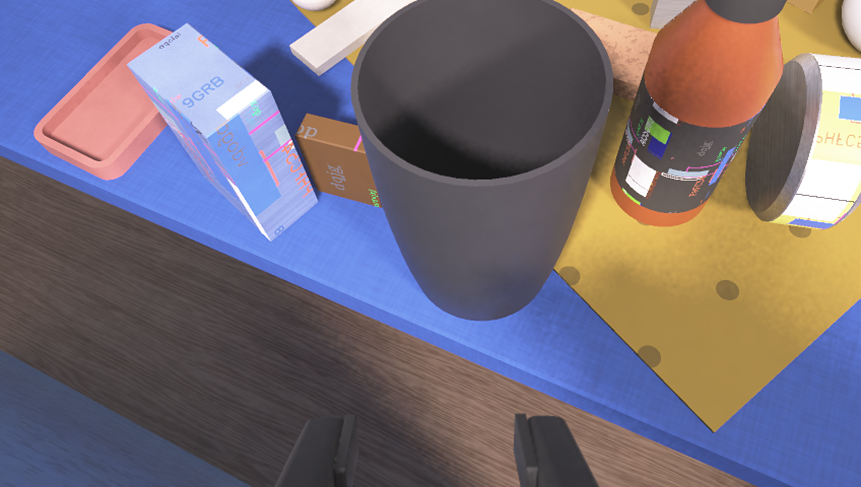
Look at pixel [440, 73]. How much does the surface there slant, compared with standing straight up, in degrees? 1
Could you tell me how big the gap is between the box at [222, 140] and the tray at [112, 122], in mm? 49
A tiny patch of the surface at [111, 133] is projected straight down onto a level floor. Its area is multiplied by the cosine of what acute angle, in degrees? 0
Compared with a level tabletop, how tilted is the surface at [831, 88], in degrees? 4
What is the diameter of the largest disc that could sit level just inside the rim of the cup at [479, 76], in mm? 88
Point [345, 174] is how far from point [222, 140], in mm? 79
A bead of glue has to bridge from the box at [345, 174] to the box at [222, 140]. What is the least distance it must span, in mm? 5
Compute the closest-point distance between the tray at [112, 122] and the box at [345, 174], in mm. 116
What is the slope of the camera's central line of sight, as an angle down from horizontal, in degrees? 62
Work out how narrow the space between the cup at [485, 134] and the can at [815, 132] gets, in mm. 99
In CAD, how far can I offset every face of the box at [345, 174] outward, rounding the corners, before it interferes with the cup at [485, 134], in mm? 23
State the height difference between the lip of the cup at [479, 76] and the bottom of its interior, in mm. 138
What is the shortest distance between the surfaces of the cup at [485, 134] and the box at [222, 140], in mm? 57
